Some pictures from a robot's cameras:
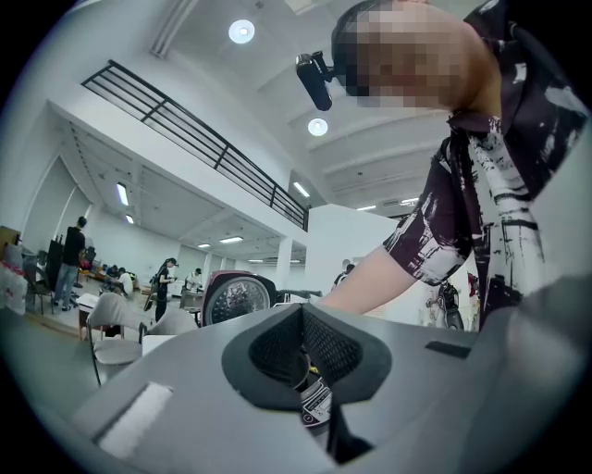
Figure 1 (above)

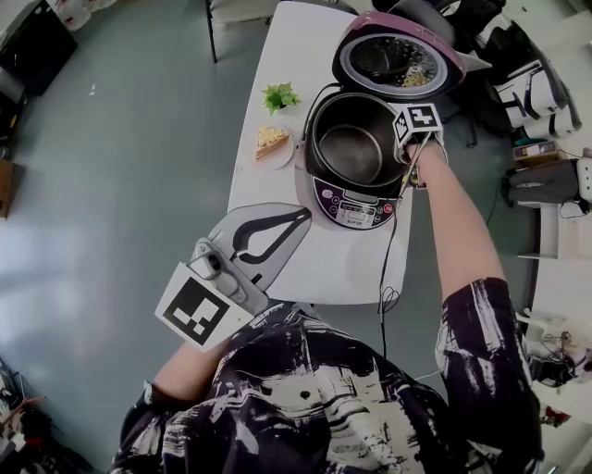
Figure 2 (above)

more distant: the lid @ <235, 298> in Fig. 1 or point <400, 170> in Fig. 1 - point <400, 170> in Fig. 1
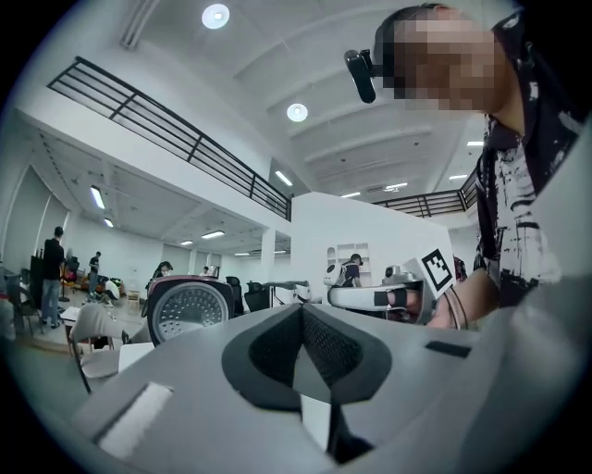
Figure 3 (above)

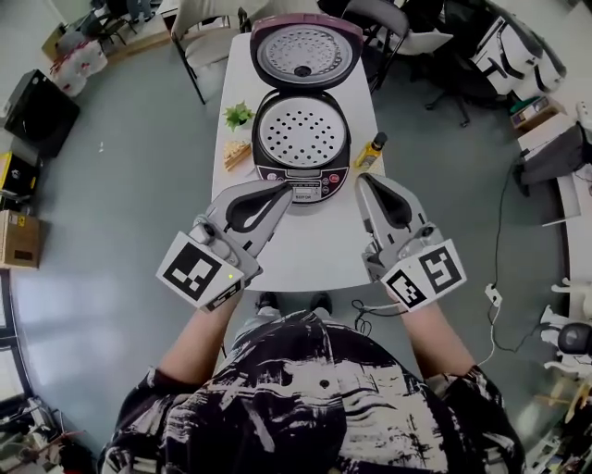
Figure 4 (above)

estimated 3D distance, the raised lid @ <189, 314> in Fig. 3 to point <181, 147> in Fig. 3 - 286 cm
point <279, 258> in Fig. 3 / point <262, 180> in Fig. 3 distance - 377 cm
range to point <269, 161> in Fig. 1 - 368 cm
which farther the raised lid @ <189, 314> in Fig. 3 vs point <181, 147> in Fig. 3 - point <181, 147> in Fig. 3
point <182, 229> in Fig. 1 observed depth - 418 cm
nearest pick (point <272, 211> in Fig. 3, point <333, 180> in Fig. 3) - point <272, 211> in Fig. 3
